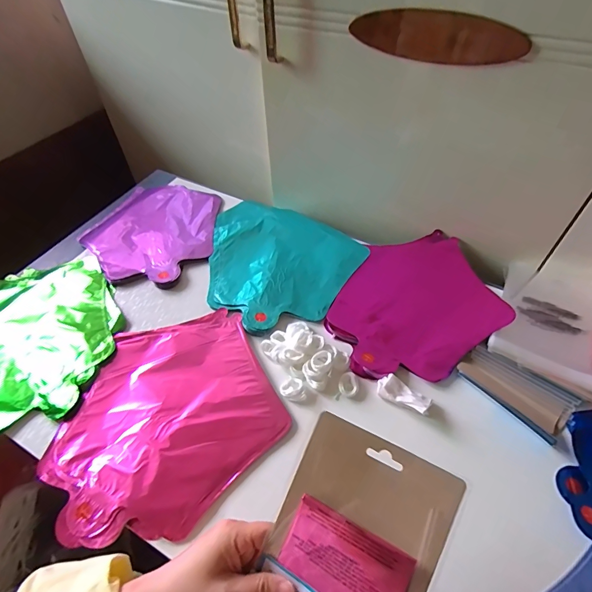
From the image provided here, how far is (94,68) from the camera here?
900mm

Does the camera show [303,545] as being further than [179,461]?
No

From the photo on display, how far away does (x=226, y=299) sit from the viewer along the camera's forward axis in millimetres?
538

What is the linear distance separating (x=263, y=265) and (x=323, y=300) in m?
0.115

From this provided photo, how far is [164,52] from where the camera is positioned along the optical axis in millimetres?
1060

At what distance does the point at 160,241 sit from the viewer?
24.58 inches

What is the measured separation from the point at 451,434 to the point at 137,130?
3.560ft

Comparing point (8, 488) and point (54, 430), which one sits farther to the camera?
point (8, 488)

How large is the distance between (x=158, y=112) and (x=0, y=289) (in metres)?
0.746

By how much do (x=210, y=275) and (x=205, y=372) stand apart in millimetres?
168

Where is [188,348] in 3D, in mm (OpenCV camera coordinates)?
(-138, 68, 485)

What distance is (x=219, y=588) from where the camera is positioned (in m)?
0.272

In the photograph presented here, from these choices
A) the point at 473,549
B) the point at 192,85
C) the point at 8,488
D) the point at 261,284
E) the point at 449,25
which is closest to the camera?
the point at 473,549

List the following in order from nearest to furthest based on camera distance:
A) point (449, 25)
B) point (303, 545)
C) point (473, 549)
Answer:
point (303, 545) → point (473, 549) → point (449, 25)

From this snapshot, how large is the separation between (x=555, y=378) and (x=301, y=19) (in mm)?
541

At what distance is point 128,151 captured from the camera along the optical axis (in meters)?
1.057

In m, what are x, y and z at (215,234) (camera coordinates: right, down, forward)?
(-0.134, -0.104, 0.633)

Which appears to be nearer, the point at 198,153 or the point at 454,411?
the point at 454,411

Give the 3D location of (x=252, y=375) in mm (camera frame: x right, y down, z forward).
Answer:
(-53, 97, 461)

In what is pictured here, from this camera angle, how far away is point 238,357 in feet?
1.560

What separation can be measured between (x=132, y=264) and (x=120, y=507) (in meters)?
0.348

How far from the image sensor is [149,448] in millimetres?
404

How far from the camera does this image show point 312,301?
1.754 ft
